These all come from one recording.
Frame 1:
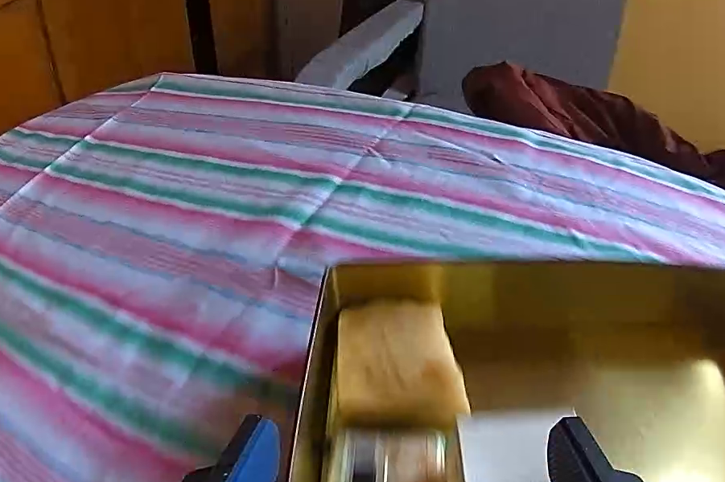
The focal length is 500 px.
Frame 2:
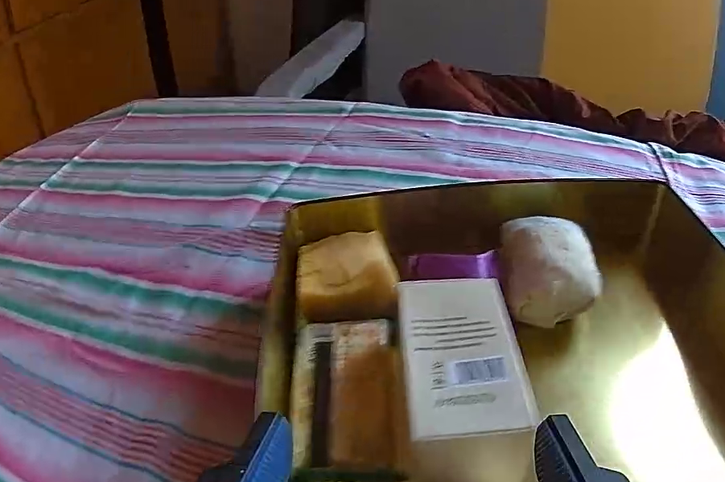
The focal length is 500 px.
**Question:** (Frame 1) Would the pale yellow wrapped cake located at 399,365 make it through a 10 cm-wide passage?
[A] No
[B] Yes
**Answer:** B

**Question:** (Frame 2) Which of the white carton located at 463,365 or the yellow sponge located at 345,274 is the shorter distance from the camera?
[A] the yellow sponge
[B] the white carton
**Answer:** B

